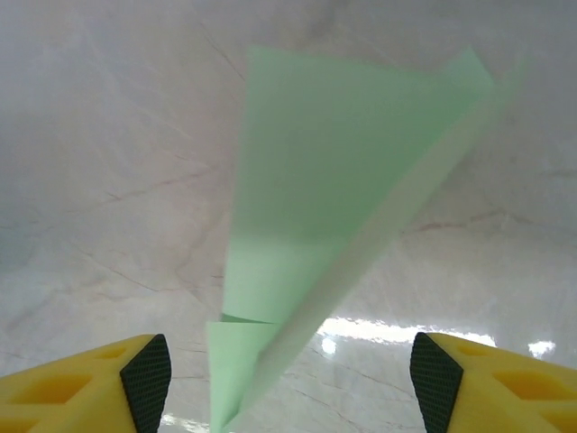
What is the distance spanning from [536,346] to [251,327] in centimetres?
11.3

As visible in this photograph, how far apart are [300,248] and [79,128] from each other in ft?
0.422

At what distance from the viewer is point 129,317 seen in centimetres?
19.2

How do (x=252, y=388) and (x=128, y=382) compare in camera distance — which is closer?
(x=128, y=382)

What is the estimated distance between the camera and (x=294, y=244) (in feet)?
0.493

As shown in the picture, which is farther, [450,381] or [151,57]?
[151,57]

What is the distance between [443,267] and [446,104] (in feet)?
0.192

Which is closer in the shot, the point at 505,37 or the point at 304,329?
the point at 505,37

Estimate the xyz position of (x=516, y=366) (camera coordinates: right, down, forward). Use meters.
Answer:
(0.046, 0.030, 0.070)

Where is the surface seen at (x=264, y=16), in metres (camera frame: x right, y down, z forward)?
(-0.008, -0.078, 0.136)

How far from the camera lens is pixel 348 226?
14.1 cm

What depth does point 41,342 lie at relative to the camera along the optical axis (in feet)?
0.734

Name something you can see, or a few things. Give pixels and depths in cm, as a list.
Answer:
- plane (334, 180): 13.9 cm

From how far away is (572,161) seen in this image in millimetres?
111

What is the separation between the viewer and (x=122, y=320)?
7.67 inches

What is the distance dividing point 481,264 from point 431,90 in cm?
6.4

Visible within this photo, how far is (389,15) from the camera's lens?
4.77 inches

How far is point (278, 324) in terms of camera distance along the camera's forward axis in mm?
161
